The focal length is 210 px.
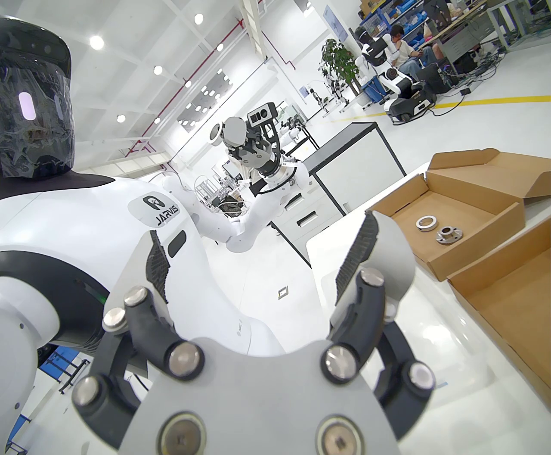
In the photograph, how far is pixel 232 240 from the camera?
2.120 feet

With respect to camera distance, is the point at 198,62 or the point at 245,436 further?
the point at 198,62

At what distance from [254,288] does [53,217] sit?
2379 mm

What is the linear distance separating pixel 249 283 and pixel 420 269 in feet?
7.699

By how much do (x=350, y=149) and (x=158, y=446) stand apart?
1171mm

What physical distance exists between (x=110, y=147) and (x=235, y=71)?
12.094 feet

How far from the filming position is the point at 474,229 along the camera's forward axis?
0.454m

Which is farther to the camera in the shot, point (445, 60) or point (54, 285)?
point (445, 60)

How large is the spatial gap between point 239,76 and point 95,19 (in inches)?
133.31

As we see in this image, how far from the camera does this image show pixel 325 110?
15.924 feet

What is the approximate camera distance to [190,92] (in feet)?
18.233

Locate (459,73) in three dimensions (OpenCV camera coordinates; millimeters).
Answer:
(3006, -2288, 2881)

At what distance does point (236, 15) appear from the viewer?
187.09 inches

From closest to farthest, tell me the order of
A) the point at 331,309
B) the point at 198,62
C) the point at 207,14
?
1. the point at 331,309
2. the point at 207,14
3. the point at 198,62

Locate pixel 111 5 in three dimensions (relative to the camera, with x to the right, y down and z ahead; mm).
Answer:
(-2204, -3095, 2654)

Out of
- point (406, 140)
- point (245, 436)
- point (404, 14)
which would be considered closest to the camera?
point (245, 436)

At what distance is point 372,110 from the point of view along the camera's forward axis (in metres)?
4.122

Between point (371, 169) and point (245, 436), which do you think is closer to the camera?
point (245, 436)

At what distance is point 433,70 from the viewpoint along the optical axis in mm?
2881

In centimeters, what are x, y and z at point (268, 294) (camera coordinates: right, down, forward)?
(1.4, 77.5, 220.6)

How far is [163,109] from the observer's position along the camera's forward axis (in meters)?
5.696

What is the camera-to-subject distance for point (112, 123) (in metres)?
4.648

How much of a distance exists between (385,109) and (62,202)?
4.254 m
